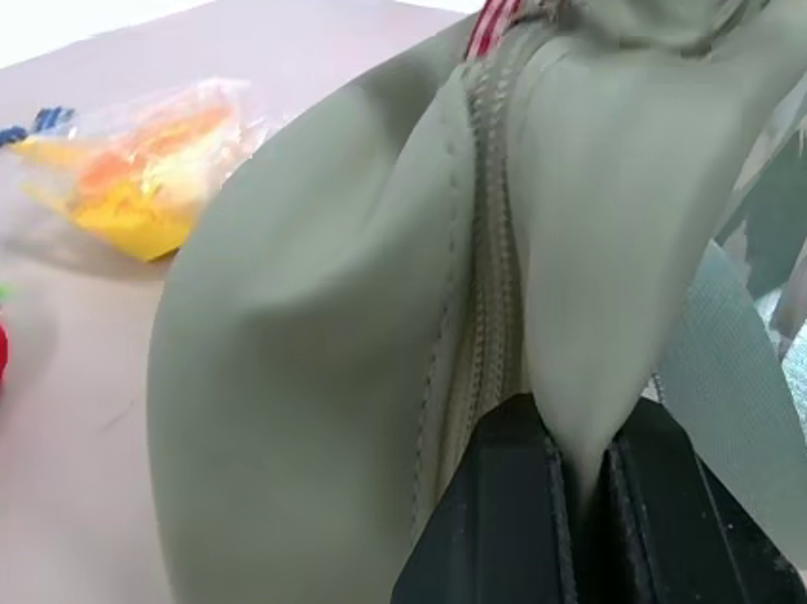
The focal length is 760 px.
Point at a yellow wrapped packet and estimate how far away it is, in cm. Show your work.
Position in the image: (132, 184)
Endpoints: (56, 212), (262, 137)
Apparent size = √((262 - 56)² + (212 - 137)²) = 219 px
True size ≈ 9.9 cm
Depth = focal length × true size / apparent size = 760 × 9.9 / 219 = 34.4 cm
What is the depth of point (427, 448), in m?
0.10
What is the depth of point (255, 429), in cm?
10.4
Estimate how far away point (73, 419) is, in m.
0.28
